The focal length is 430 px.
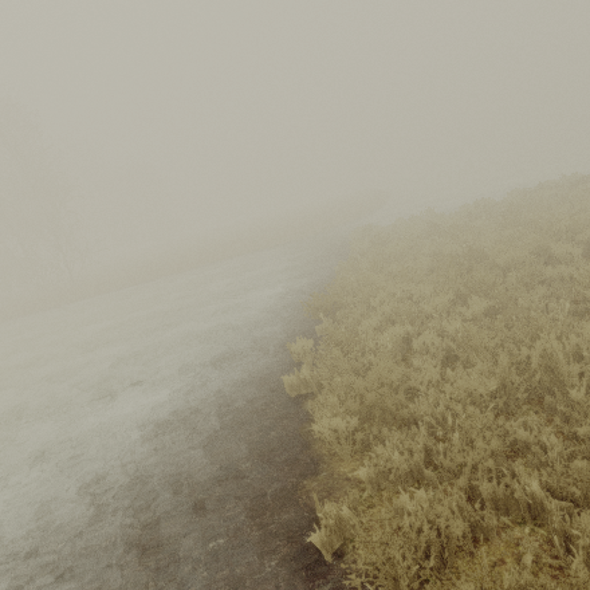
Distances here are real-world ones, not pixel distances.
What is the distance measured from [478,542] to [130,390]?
24.2 feet

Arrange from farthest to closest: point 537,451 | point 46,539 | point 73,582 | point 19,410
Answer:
point 19,410, point 46,539, point 73,582, point 537,451

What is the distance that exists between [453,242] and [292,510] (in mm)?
9391

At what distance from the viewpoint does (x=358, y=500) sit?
3.72m

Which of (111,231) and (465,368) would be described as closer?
(465,368)

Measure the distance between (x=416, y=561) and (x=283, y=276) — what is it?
44.9 feet

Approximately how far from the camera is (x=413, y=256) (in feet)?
40.3

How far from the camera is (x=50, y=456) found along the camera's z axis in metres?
6.92

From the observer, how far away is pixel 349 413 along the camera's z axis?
4.70 m

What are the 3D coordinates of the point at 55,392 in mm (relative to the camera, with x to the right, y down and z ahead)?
(-5787, 2370, 10334)

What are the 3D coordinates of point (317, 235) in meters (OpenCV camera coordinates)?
(1.35, -3.63, 26.60)

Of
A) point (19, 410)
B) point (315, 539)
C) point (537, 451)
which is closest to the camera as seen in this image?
point (315, 539)

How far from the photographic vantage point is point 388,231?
1736cm

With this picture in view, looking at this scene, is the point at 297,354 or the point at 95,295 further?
the point at 95,295

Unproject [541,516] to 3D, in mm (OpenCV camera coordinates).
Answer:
(1910, 1730, 3272)

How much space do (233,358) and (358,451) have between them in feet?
15.3

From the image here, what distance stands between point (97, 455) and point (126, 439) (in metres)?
0.46

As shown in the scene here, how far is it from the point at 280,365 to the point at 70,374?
689 cm

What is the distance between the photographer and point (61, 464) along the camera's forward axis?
257 inches

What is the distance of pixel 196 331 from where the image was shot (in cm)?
1206

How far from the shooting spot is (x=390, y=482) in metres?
4.03

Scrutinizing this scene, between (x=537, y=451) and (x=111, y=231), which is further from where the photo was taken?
(x=111, y=231)

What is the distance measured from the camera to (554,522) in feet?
9.71
